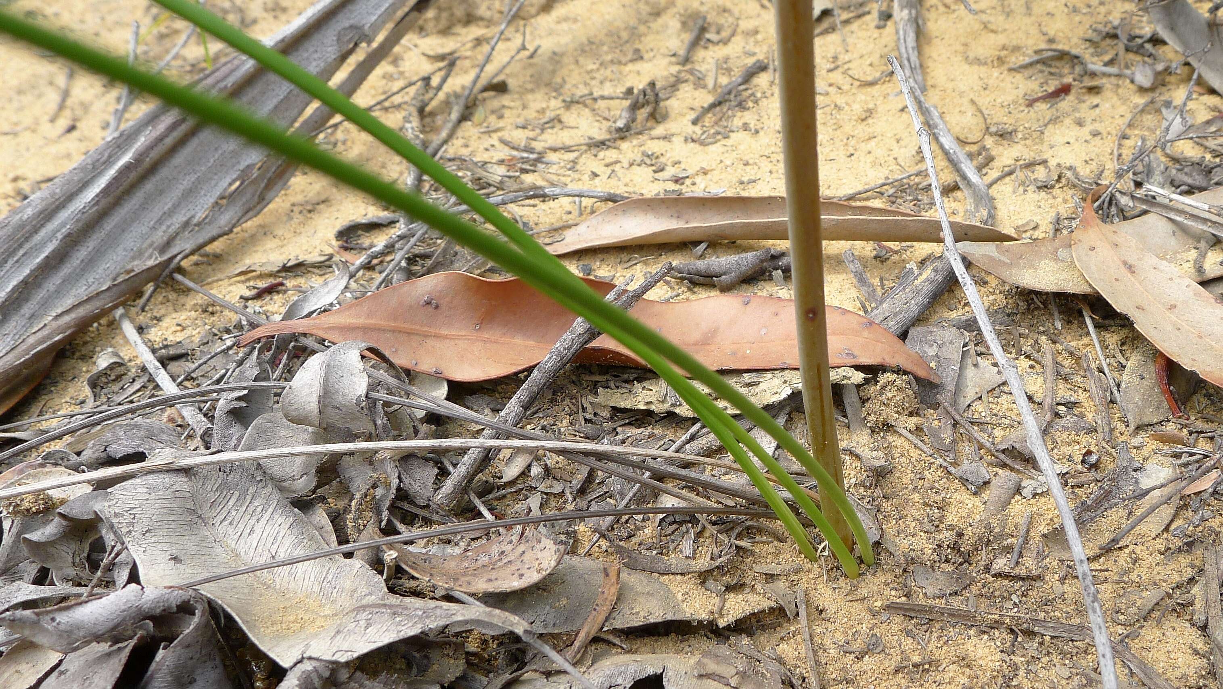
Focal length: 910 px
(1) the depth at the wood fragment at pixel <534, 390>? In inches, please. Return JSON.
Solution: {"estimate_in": 6.1}
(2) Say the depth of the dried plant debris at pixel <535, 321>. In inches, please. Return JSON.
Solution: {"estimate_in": 6.6}
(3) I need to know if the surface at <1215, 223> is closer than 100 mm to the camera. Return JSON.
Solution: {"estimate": false}
